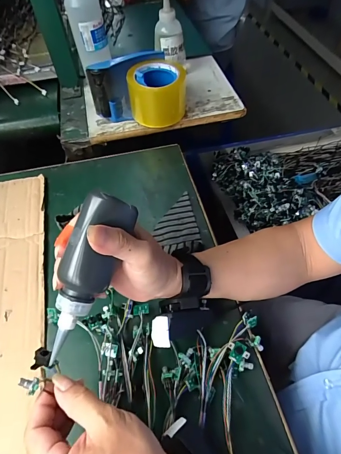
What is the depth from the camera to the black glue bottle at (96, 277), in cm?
26.0
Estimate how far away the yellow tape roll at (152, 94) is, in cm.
55.5
